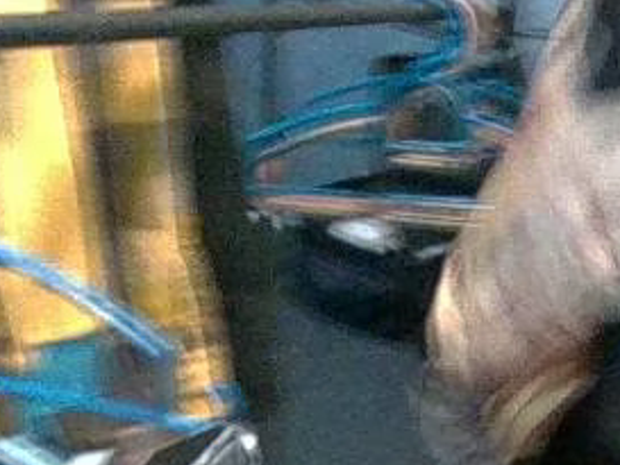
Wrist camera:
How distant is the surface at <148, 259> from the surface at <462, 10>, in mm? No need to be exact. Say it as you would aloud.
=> Three hundred twenty-nine millimetres.
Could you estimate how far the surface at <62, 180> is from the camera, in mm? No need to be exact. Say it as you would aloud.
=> Five hundred seventy-one millimetres.
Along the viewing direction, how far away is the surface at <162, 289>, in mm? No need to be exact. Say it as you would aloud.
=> Six hundred fifteen millimetres.
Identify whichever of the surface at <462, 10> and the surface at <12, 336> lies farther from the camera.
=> The surface at <462, 10>.
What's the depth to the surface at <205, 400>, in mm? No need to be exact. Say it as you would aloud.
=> Six hundred twenty-four millimetres.
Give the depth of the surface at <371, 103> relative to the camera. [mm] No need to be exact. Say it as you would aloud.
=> Seven hundred eighty-one millimetres.
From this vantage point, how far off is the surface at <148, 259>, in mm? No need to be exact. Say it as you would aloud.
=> Six hundred twelve millimetres.
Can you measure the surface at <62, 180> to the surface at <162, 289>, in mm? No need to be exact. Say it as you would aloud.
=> Ninety-two millimetres.
